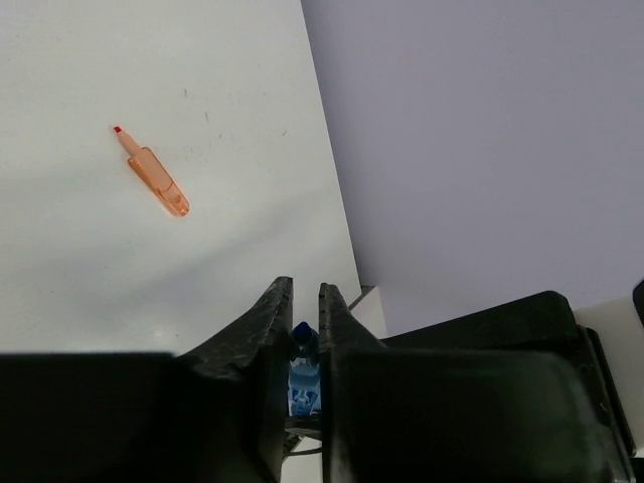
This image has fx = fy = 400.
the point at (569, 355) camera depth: 6.5 inches
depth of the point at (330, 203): 28.1 inches
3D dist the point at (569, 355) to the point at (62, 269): 15.3 inches
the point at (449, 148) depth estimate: 25.7 inches
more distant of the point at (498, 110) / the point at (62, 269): The point at (498, 110)
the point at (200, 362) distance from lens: 2.8 inches
